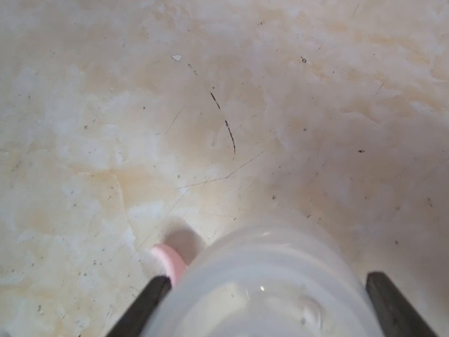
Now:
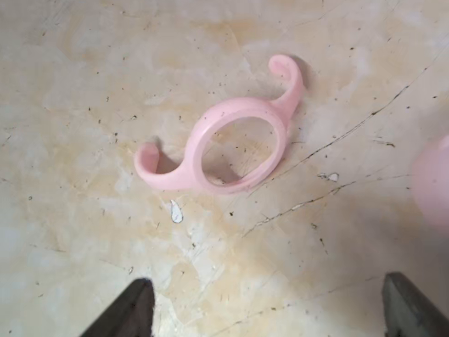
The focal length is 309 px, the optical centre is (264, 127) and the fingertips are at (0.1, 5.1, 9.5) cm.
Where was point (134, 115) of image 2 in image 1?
out of view
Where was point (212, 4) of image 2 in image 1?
[100, 142]
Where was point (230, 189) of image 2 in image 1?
out of view
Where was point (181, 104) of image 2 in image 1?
[43, 288]
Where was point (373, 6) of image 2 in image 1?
[294, 166]
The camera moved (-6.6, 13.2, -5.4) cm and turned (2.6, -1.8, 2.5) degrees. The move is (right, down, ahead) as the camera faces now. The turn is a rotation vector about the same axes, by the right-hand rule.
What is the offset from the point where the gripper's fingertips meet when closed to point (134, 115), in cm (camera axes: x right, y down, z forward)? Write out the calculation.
Same point in image 1: out of view, so can't triangulate
Depth by eye ~ 25.9 cm
Right of the camera = (x - centre x) * depth / focal length = (134 - 264) * 25.9 / 309 = -10.9 cm
Down from the camera = (y - centre y) * depth / focal length = (115 - 127) * 25.9 / 309 = -1.0 cm
Offset = (right, down, depth) - fingertips = (-10.9, -1.0, 25.9) - (0.1, 5.1, 9.5) = (-11.0, -6.1, 16.4) cm
Would closing now pinch that exact spot? no
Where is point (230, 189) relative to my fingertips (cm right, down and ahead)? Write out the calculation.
Same point in image 1: out of view, so can't triangulate
Depth by eye ~ 21.3 cm
Right of the camera ~ -2.4 cm
Down from the camera ~ 4.0 cm
Offset = (right, down, depth) - fingertips = (-2.4, 4.0, 21.3) - (0.1, 5.1, 9.5) = (-2.5, -1.1, 11.8) cm
Would closing now pinch that exact spot? no
